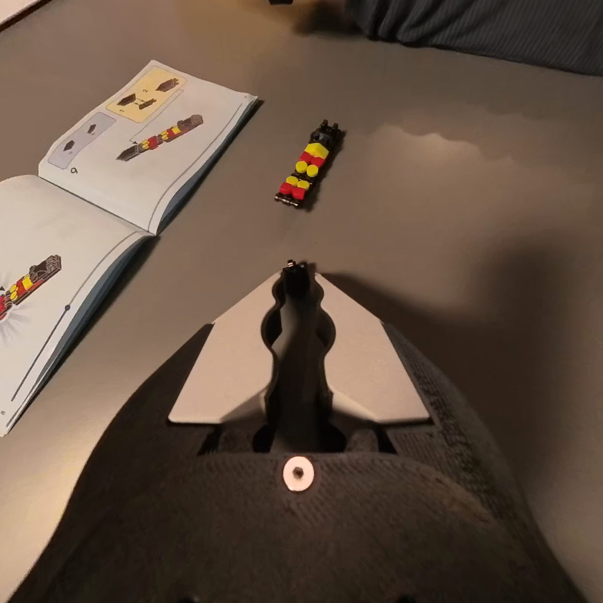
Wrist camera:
Estimate the distance from the camera to pixel (514, 65). (Unit: cm)
=> 21.1 centimeters
How far does the camera sit from pixel (98, 258), in cm?
=> 14.9 centimeters
Which one is farther, camera-wise: pixel (410, 106) or pixel (70, 425)?
=> Pixel (410, 106)
From this vantage point, how far off is pixel (433, 188), in cm?
=> 17.7 centimeters
camera to pixel (594, 201) distance pls
(Unit: cm)
=> 17.2 centimeters
what depth is pixel (594, 45) at
(Unit: cm)
=> 19.2 centimeters
